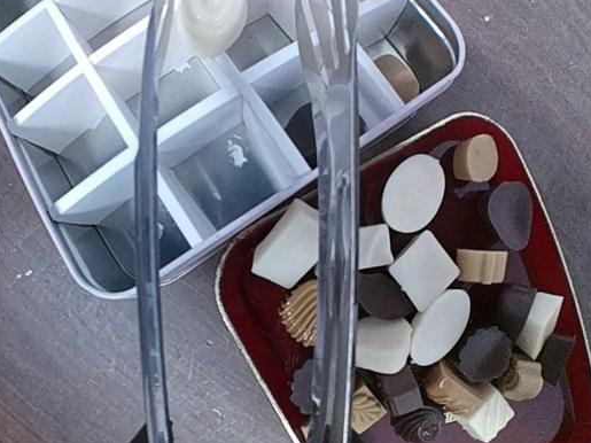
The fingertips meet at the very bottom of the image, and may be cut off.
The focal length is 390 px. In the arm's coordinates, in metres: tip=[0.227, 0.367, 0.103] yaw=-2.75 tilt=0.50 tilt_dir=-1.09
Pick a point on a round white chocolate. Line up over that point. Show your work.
Round white chocolate: pixel (212, 9)
Spot straight below the gripper: (254, 365)
Gap right in the picture ≈ -0.010 m
Gap up in the picture ≈ 0.137 m
Picture right, in the arm's axes = (cos(yaw), sin(yaw)) = (cos(-2.75), sin(-2.75)) = (-0.924, -0.382)
Picture up, in the arm's axes = (-sin(yaw), cos(yaw)) = (0.382, -0.924)
Move = gap right * picture right + gap up * picture up = -0.010 * (-0.924, -0.382) + 0.137 * (0.382, -0.924) = (0.062, -0.123) m
New position = tip + move = (0.227, 0.367) + (0.062, -0.123) = (0.289, 0.244) m
Distance to move = sqrt(0.062^2 + (-0.123)^2) = 0.138 m
Already lined up (within 0.02 m)? 0.138 >= 0.02, so no
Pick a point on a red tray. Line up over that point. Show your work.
Red tray: pixel (257, 321)
Spot straight below the gripper: (254, 365)
Gap right in the picture ≈ 0.002 m
Gap up in the picture ≈ 0.018 m
Picture right, in the arm's axes = (cos(yaw), sin(yaw)) = (cos(-2.75), sin(-2.75)) = (-0.924, -0.382)
Picture up, in the arm's axes = (-sin(yaw), cos(yaw)) = (0.382, -0.924)
Move = gap right * picture right + gap up * picture up = 0.002 * (-0.924, -0.382) + 0.018 * (0.382, -0.924) = (0.005, -0.017) m
New position = tip + move = (0.227, 0.367) + (0.005, -0.017) = (0.232, 0.350) m
Distance to move = sqrt(0.005^2 + (-0.017)^2) = 0.018 m
Already lined up (within 0.02 m)? 0.018 < 0.02, so yes
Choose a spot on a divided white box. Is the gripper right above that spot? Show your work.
Divided white box: pixel (102, 281)
Spot straight below the gripper: (254, 365)
Gap right in the picture ≈ -0.057 m
Gap up in the picture ≈ 0.039 m
Picture right, in the arm's axes = (cos(yaw), sin(yaw)) = (cos(-2.75), sin(-2.75)) = (-0.924, -0.382)
Picture up, in the arm's axes = (-sin(yaw), cos(yaw)) = (0.382, -0.924)
Move = gap right * picture right + gap up * picture up = -0.057 * (-0.924, -0.382) + 0.039 * (0.382, -0.924) = (0.068, -0.014) m
New position = tip + move = (0.227, 0.367) + (0.068, -0.014) = (0.295, 0.353) m
Distance to move = sqrt(0.068^2 + (-0.014)^2) = 0.069 m
Lined up (within 0.02 m)? 0.069 >= 0.02, so no
